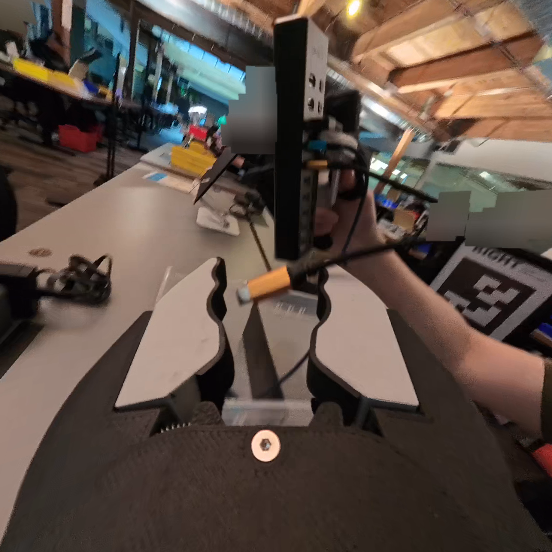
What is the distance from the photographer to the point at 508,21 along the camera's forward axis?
307.3cm

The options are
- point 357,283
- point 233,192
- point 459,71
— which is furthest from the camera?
point 459,71

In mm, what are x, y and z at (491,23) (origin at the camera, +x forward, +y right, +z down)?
(3214, 2809, -3303)

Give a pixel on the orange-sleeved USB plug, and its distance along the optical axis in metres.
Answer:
(267, 285), 0.121 metres

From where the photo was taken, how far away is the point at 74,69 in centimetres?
298.5

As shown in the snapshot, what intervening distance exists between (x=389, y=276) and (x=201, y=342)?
0.307m

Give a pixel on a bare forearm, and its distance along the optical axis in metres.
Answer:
(428,304), 0.339 metres

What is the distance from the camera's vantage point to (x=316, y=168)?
0.195m

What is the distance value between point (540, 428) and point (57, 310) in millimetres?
659

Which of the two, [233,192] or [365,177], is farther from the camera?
[233,192]

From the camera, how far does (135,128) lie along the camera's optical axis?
16.152 feet

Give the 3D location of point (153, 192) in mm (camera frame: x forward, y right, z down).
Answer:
(1013, -514, -353)

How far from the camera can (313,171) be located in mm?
209

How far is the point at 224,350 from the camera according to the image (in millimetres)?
75

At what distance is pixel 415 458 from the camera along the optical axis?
0.051 metres

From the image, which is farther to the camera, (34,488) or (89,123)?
(89,123)

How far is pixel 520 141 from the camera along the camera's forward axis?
4.966m

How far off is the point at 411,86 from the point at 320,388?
666.4 cm

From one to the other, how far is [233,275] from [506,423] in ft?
7.645
